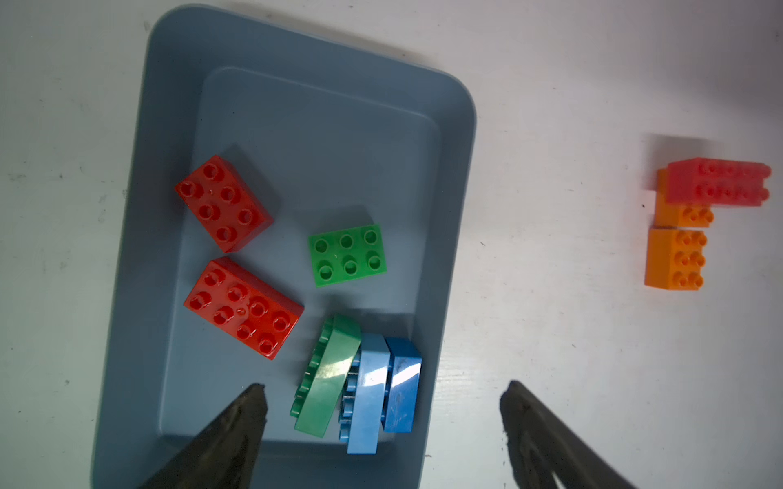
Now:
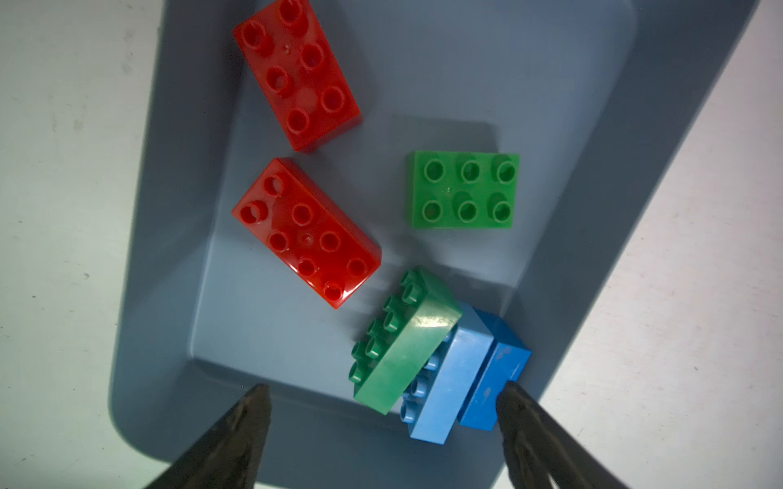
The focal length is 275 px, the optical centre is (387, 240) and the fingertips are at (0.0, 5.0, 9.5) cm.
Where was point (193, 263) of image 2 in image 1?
[158, 349]
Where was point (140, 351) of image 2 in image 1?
[117, 430]
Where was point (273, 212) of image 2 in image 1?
[214, 298]
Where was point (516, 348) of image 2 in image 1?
[410, 358]
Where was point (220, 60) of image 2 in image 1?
[167, 206]
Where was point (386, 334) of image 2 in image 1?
[311, 370]
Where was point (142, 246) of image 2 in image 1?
[117, 342]
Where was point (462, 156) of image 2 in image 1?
[340, 232]
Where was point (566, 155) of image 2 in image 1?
[420, 214]
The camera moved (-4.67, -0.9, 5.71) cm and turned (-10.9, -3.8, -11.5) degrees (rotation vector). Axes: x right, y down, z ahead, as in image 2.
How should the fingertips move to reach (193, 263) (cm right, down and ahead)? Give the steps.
Match in image 1: (158, 349)
Lens distortion: small, but non-square pixels can throw off triangulation
Estimated depth: about 13.7 cm
Right of the camera = (x - centre x) * depth / focal length = (193 - 387) * 13.7 / 275 = -9.7 cm
Down from the camera = (y - centre y) * depth / focal length = (263 - 240) * 13.7 / 275 = 1.1 cm
From the fingertips = (right, down, depth) - fingertips = (-9.7, 1.1, 13.7) - (0.0, 5.0, 9.5) = (-9.7, -3.9, 4.2) cm
If I closed now, would that point be between the fingertips? no
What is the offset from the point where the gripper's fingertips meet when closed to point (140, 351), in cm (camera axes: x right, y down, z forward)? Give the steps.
Match in image 1: (117, 430)
Lens distortion: small, but non-square pixels can throw off triangulation
Estimated depth: about 12.3 cm
Right of the camera: about -11.0 cm
Down from the camera: about 4.7 cm
From the fingertips = (right, down, depth) - fingertips = (-11.0, 4.7, 12.3) - (0.0, 5.0, 9.5) = (-11.0, -0.3, 2.8) cm
If I closed now, would that point be between the fingertips? no
